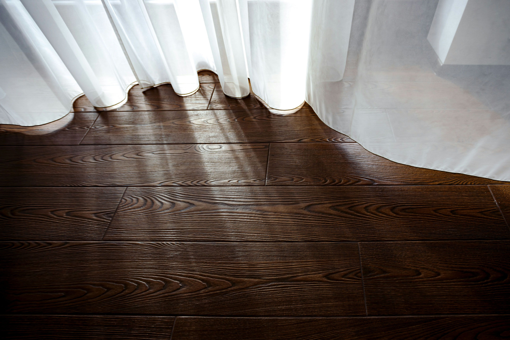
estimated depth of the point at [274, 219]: 798 millimetres
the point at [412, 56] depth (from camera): 710 millimetres
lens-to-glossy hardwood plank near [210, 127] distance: 1037 millimetres
